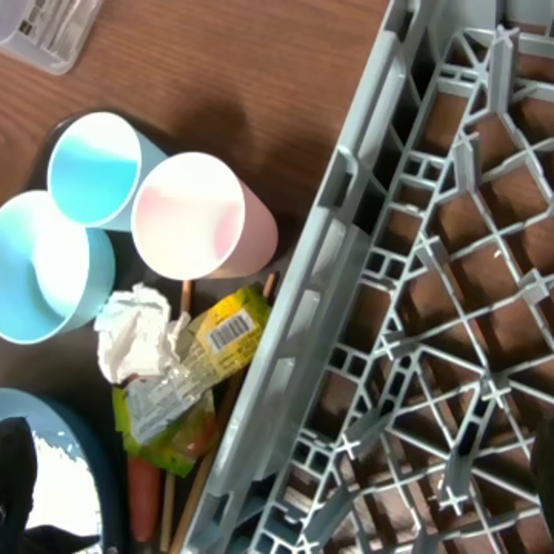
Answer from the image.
Distance from the claw tips to the pale pink cup @ 203,225 is estimated at 26 cm.
For the fingertips to be even with the light-blue cup @ 46,263, the arm must advance 33 cm.
The left-right offset of the light-blue cup @ 46,263 with respect to the end effector is 21 cm left.
